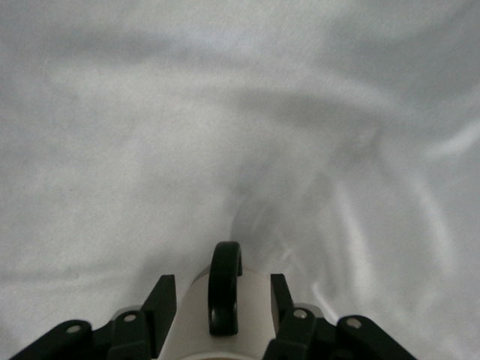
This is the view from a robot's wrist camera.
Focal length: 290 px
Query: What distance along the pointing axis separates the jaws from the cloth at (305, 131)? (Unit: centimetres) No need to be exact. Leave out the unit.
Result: 4
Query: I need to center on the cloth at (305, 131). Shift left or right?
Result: right
